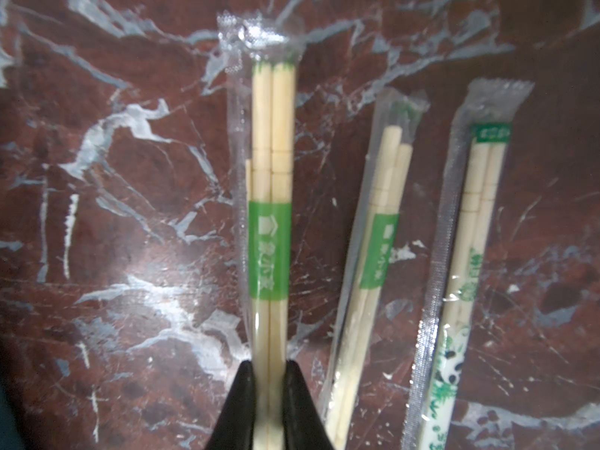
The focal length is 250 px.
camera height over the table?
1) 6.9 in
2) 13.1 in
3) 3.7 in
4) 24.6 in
3
